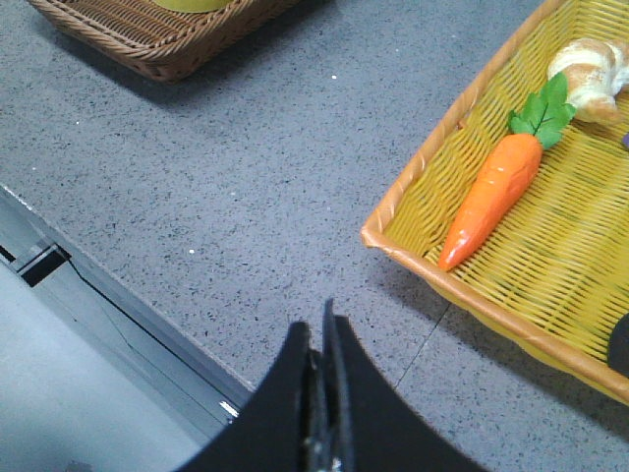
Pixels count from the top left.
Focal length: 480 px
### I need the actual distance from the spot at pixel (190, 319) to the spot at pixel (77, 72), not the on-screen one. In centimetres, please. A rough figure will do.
Just about 30 cm.

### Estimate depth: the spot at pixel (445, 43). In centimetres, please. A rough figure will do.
Approximately 54 cm.

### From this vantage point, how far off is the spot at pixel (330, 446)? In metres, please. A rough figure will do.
The spot at pixel (330, 446) sits about 0.10 m away.

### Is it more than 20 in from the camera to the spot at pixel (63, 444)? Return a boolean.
true

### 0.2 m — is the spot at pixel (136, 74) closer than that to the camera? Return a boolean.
false

